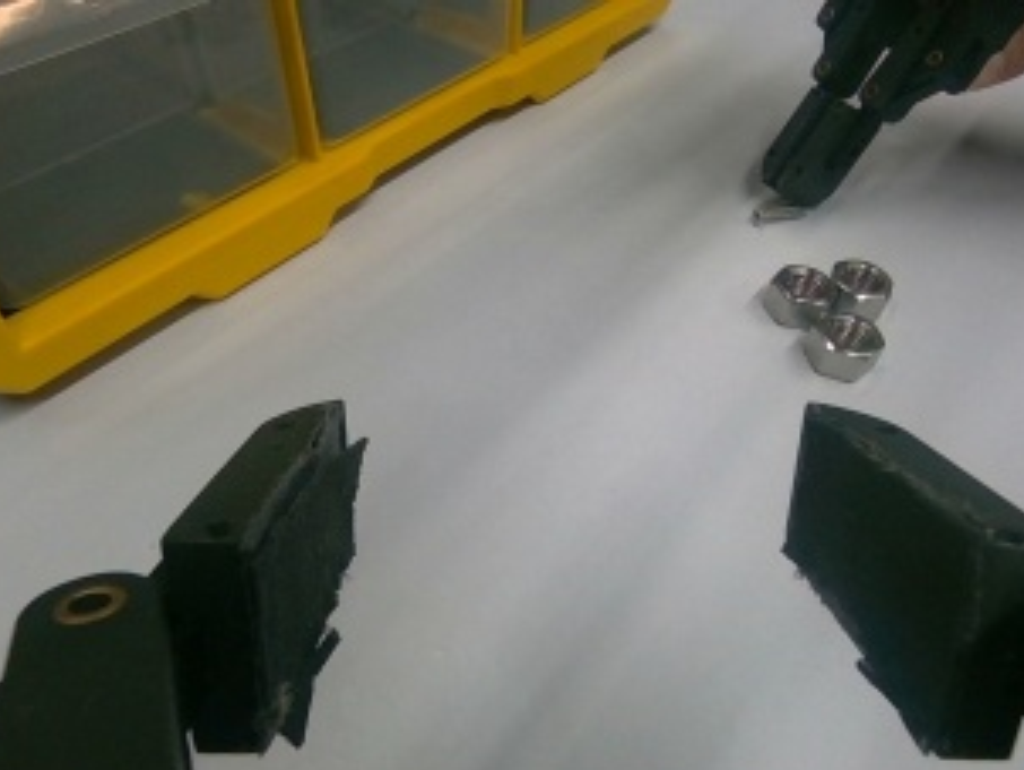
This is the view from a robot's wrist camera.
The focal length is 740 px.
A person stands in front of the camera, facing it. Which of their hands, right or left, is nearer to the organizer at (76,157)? right
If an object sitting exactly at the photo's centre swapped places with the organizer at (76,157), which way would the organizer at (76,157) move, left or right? right
